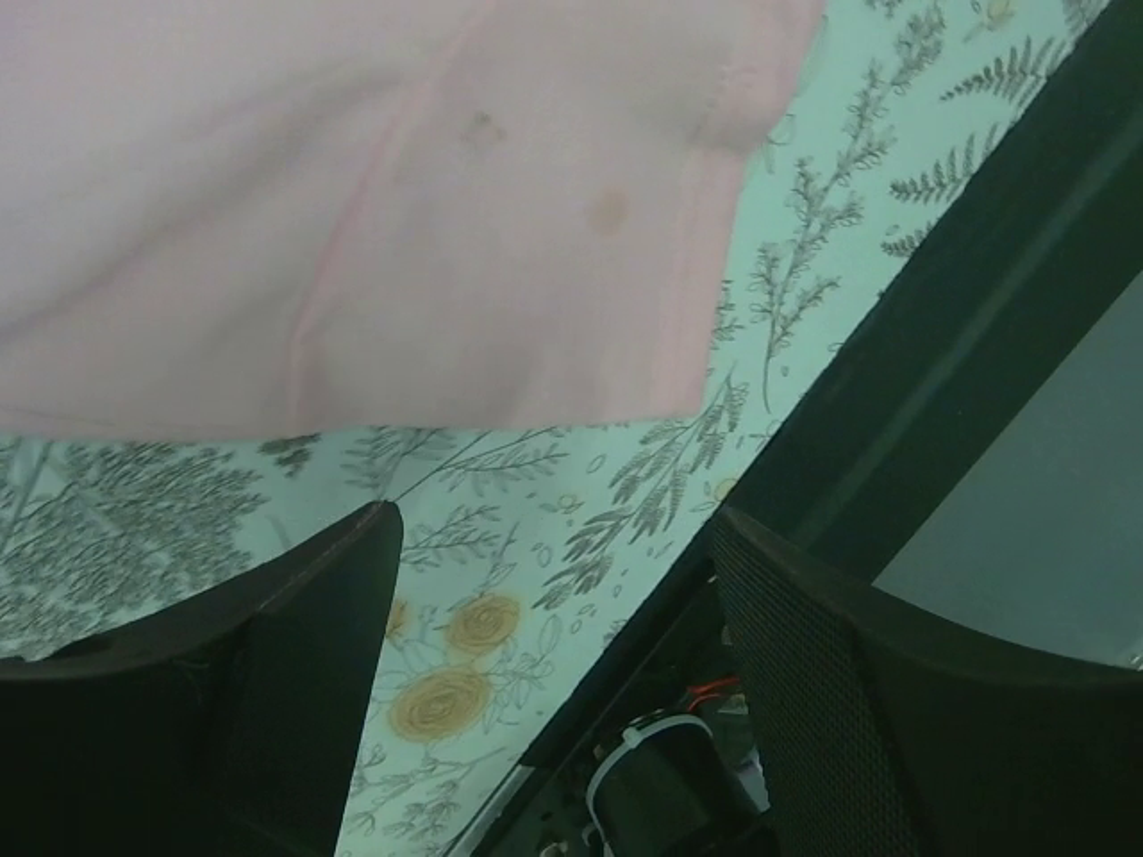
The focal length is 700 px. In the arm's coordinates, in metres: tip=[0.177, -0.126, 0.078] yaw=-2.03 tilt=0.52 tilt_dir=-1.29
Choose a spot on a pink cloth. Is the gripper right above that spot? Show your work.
Pink cloth: pixel (292, 215)
Going straight down, the gripper lands at: (463, 388)
Error right in the picture ~ -0.038 m
Error up in the picture ~ 0.052 m
Picture right, in the arm's axes = (cos(yaw), sin(yaw)) = (cos(-2.03), sin(-2.03)) = (-0.443, -0.896)
Picture up, in the arm's axes = (-sin(yaw), cos(yaw)) = (0.896, -0.443)
Move = error right * picture right + error up * picture up = -0.038 * (-0.443, -0.896) + 0.052 * (0.896, -0.443) = (0.063, 0.011) m
Goal = tip + move = (0.177, -0.126) + (0.063, 0.011) = (0.240, -0.115) m
Length of the move = sqrt(0.063**2 + 0.011**2) = 0.064 m
Lined up (within 0.02 m)? 0.064 >= 0.02, so no
